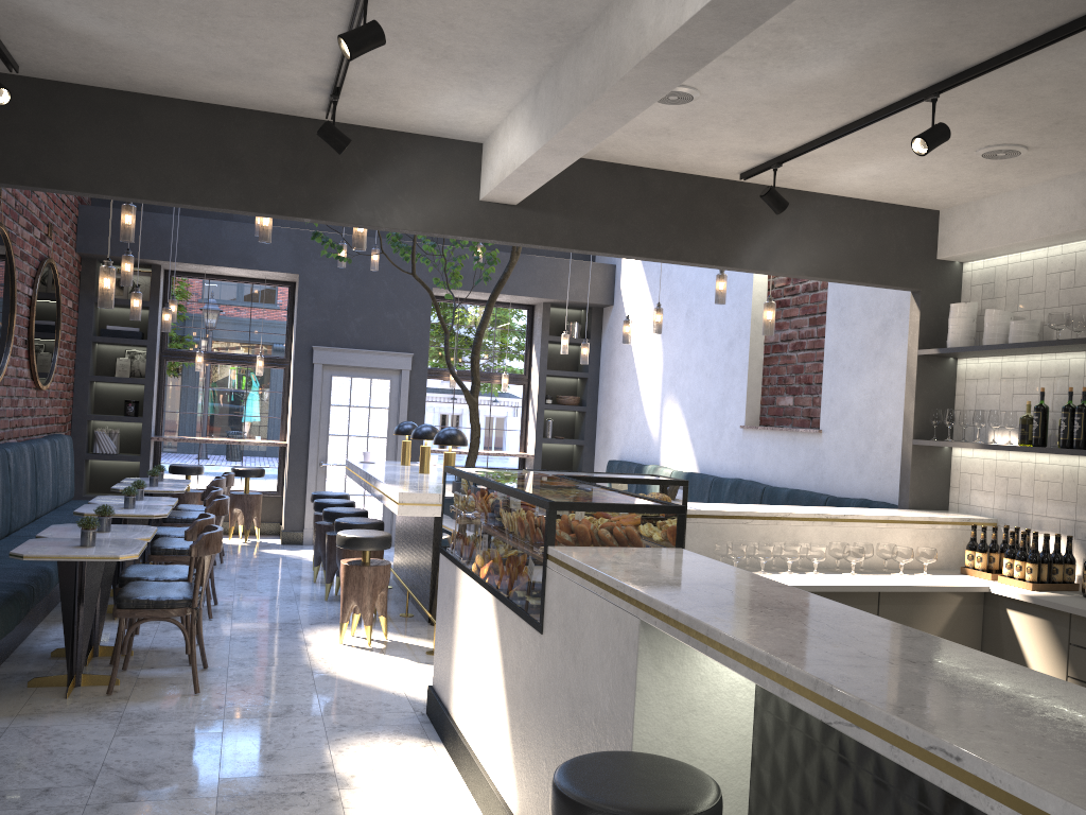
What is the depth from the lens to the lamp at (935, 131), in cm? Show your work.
Edge pixels: (937, 97), (912, 150)
Physical size across the view ≈ 23.6 cm
Apparent size = √((937 - 912)² + (150 - 97)²) = 59 px
Focal length ≈ 940 px
Distance from the camera = focal length · physical size / apparent size = 940 · 23.6 / 59 = 376.0 cm
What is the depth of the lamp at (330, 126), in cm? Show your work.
Edge pixels: (331, 102), (346, 146)
Physical size across the view ≈ 21.4 cm
Apparent size = √((346 - 331)² + (146 - 102)²) = 46 px
Distance from the camera = focal length · physical size / apparent size = 940 · 21.4 / 46 = 437.3 cm
